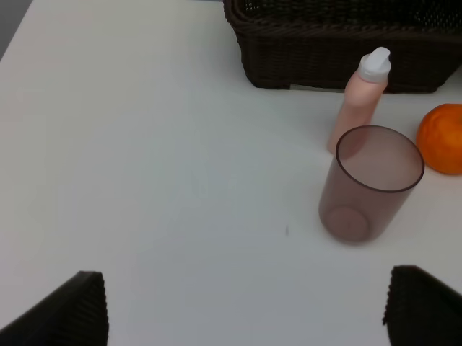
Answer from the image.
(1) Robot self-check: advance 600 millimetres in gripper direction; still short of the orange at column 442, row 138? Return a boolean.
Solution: False
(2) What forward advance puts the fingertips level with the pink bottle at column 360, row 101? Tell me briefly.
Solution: Looks like 302 millimetres.
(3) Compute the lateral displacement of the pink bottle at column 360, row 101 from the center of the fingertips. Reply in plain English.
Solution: 116 millimetres right to line up with the pink bottle at column 360, row 101.
